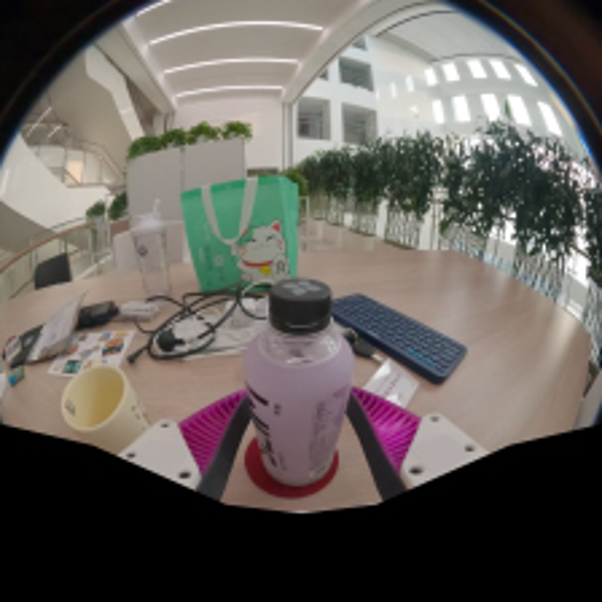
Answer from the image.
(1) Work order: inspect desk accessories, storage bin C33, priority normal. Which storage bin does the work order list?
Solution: The work order lists storage bin C33.
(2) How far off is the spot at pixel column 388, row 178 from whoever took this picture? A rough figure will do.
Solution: 260 cm or so.
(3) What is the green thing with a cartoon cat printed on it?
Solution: It is a carrier bag with handles.
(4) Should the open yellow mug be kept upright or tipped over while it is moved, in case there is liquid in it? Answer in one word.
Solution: Upright
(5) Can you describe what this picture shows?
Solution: A gripper is around a bottle on a wooden table cluttered with everyday items, in a bright indoor space with many plants.
